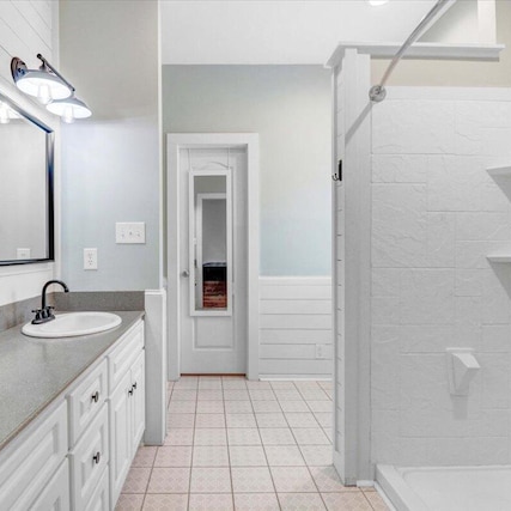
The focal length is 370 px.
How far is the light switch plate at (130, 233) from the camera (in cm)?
212.1
